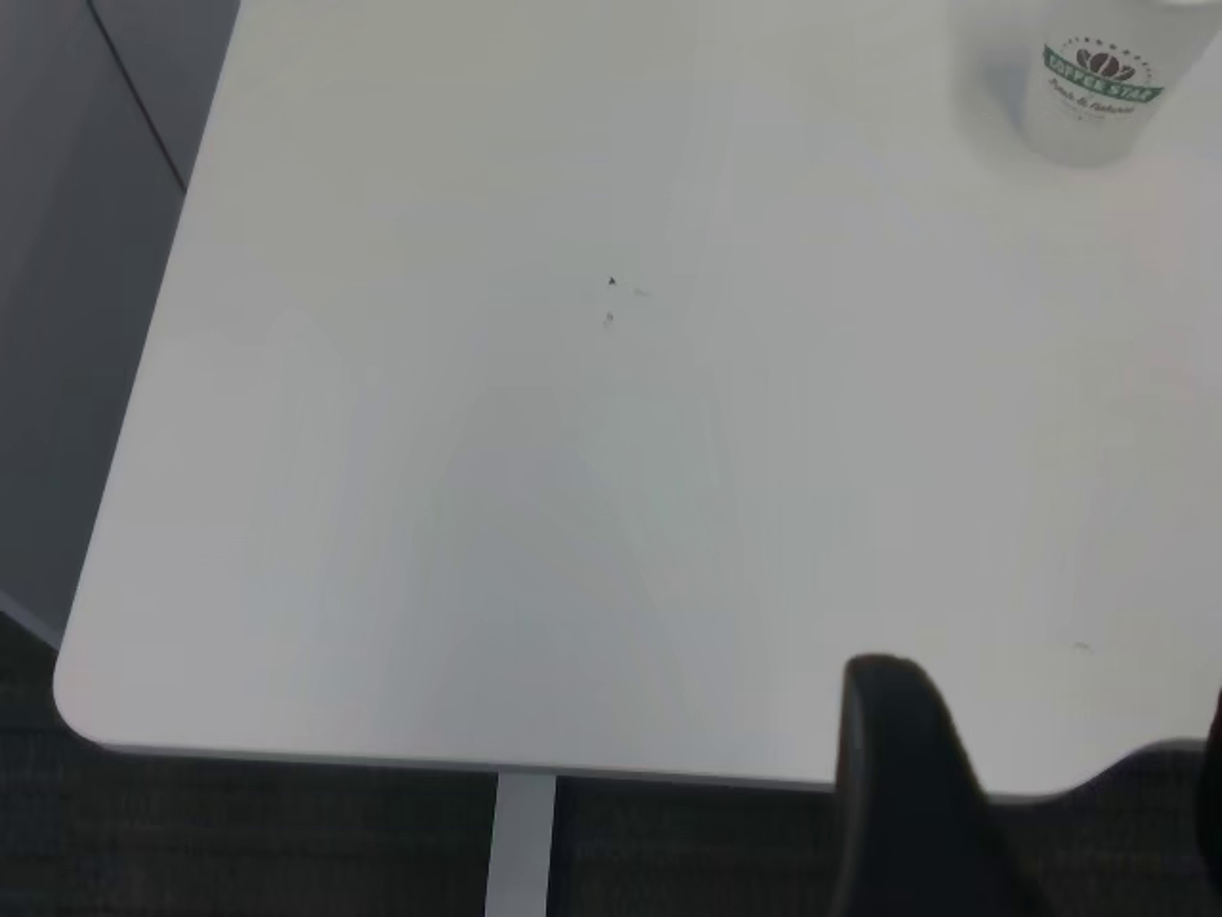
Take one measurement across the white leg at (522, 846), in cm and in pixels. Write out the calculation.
Physical size ≈ 5.5 cm
Opposite edges: (493, 844), (548, 848)
Size in pixels = √((548 - 493)² + (848 - 844)²) = 55 px
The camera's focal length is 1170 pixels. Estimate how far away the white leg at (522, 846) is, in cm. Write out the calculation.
Depth = focal length × physical size / size in pixels = 1170 × 5.5 / 55 = 117.0 cm
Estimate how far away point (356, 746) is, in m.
0.473
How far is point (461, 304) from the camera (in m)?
0.563
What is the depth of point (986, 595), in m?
0.495
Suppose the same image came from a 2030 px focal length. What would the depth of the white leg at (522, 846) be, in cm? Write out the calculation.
Depth = focal length × physical size / size in pixels = 2030 × 5.5 / 55 = 203.0 cm
